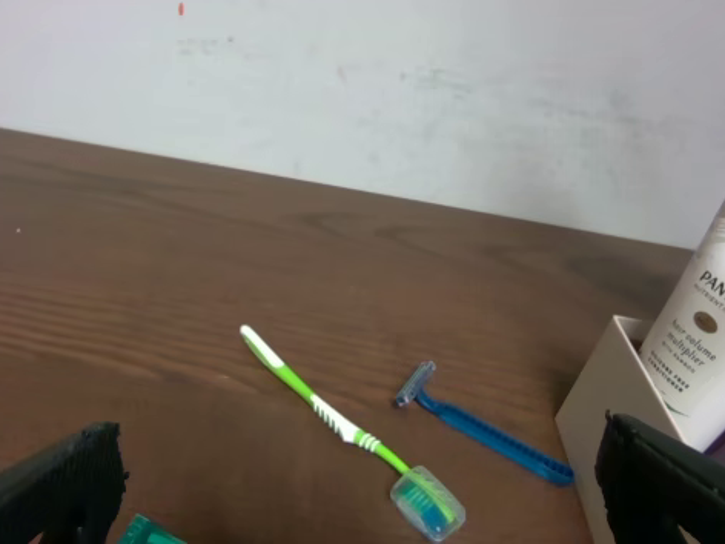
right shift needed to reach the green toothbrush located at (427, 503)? yes
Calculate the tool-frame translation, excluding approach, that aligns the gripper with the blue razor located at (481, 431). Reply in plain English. In the gripper's own frame, pointing the fingers straight at the blue razor located at (481, 431) calls for a shift of 84 millimeters right and 163 millimeters down.
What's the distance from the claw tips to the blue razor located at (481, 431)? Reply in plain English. Measured from the fingertips, the blue razor located at (481, 431) is 250 millimeters away.
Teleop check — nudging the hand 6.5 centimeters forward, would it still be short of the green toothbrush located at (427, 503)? yes
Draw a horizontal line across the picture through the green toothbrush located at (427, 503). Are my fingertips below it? No.
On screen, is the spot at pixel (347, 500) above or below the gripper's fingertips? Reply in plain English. The spot at pixel (347, 500) appears below the gripper's fingertips in the photo.
